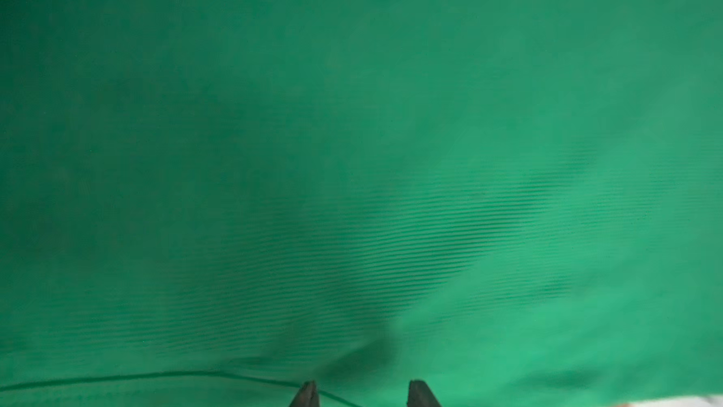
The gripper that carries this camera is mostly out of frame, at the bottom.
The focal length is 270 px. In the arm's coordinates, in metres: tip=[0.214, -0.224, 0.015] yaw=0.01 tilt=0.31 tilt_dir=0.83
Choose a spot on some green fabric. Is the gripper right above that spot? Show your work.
Green fabric: pixel (466, 195)
Spot straight below the gripper: (357, 366)
Error right in the picture ~ 0.041 m
Error up in the picture ~ 0.064 m
Picture right, in the arm's axes = (cos(yaw), sin(yaw)) = (cos(0.01), sin(0.01)) = (1.000, 0.010)
Picture up, in the arm's axes = (-sin(yaw), cos(yaw)) = (-0.010, 1.000)
Move = error right * picture right + error up * picture up = 0.041 * (1.000, 0.010) + 0.064 * (-0.010, 1.000) = (0.040, 0.064) m
Target = tip + move = (0.214, -0.224) + (0.040, 0.064) = (0.254, -0.160) m
Length of the move = sqrt(0.040**2 + 0.064**2) = 0.075 m
Lined up (within 0.02 m)? 0.075 >= 0.02, so no
